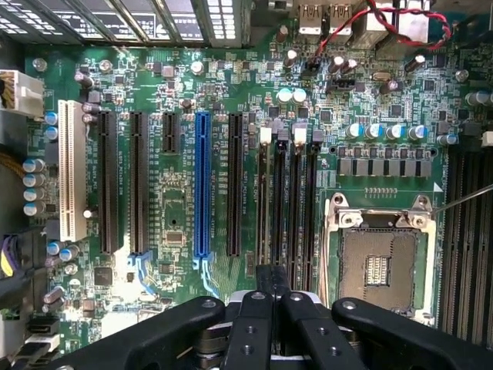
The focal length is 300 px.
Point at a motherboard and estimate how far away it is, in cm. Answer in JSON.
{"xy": [199, 166], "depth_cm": 18.9}
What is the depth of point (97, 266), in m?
0.199
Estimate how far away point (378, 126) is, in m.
0.187
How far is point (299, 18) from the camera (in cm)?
17.7
